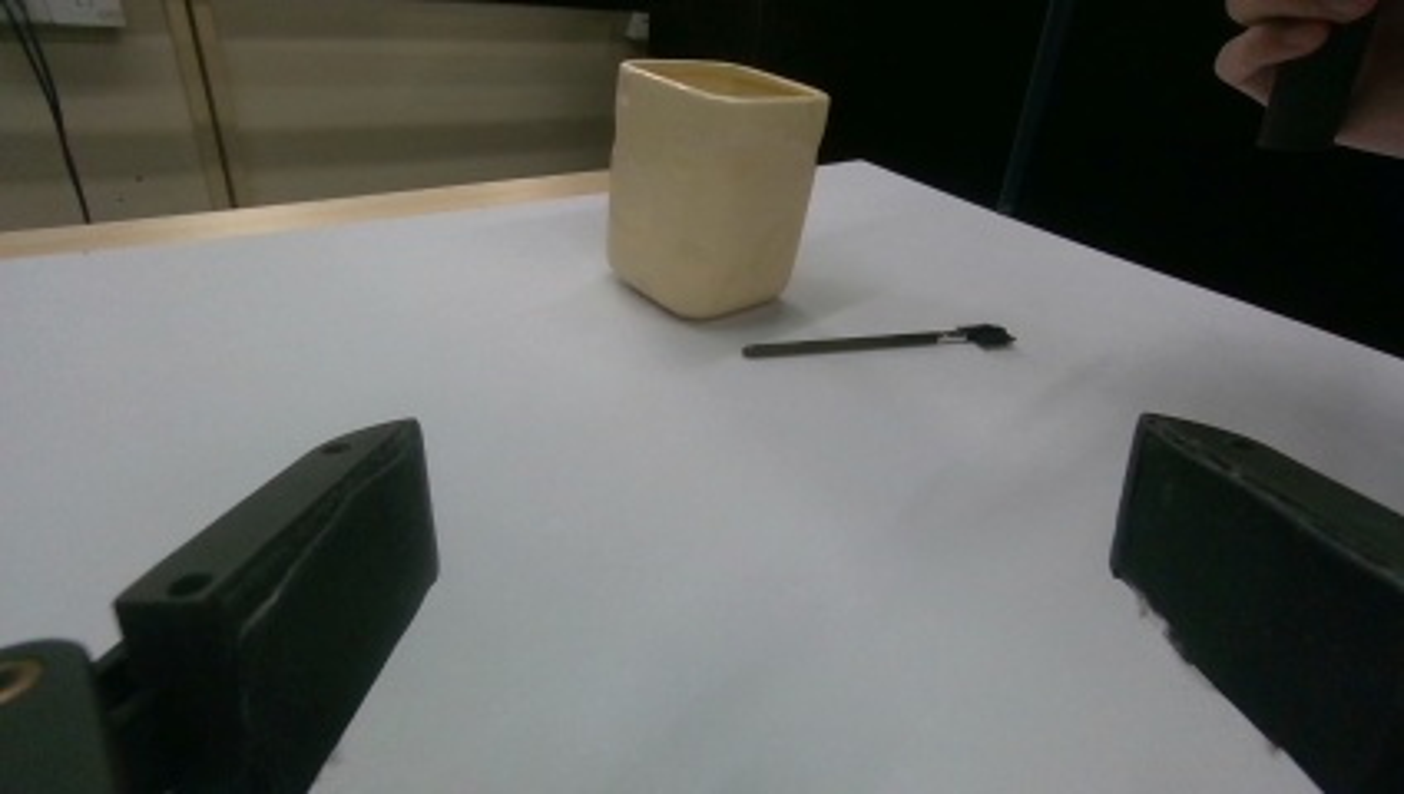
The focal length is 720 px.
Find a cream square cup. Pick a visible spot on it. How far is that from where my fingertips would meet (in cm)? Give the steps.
Where the fingertips would meet: pixel (764, 445), depth: about 11.4 cm
Cream square cup: pixel (720, 124), depth: about 30.8 cm
Ahead = object depth - fingertip depth = 30.8 - 11.4 = 19.4 cm
Right of the fingertips: about -0.2 cm
Down from the fingertips: about -12.5 cm
Distance = sqrt(ahead^2 + right^2 + down^2) = sqrt(19.4^2 + (-0.2)^2 + (-12.5)^2) = 23.1 cm
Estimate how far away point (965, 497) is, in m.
0.278
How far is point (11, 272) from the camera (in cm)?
31.2
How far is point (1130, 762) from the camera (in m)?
0.190
